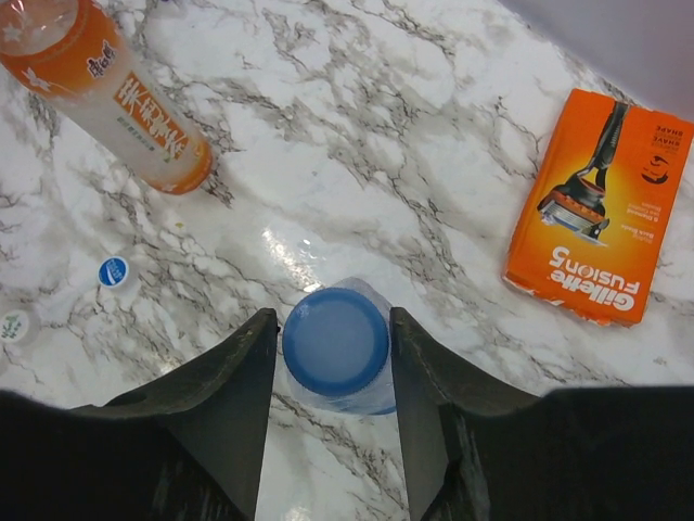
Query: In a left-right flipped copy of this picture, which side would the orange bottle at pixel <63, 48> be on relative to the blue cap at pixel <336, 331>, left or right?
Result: right
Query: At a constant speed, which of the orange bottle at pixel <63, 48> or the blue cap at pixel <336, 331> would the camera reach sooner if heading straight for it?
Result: the blue cap
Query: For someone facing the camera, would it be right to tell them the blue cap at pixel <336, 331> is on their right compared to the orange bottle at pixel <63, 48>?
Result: no
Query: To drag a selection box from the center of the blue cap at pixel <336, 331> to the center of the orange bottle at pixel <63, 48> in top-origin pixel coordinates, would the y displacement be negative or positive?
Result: negative
